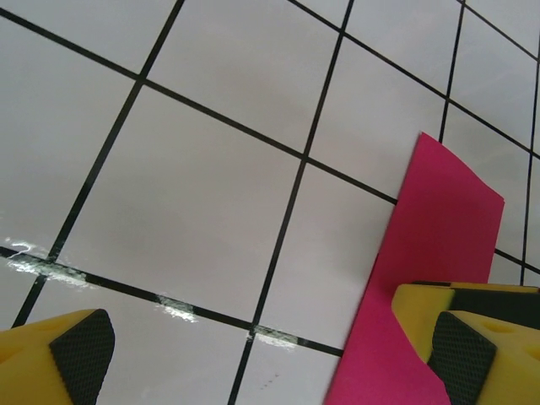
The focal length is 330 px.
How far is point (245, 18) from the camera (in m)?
0.20
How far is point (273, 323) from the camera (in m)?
0.18
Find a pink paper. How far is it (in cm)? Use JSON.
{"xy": [445, 221], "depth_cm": 23.3}
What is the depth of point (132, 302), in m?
0.15
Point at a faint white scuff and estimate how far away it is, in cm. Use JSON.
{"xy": [179, 310], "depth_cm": 16.0}
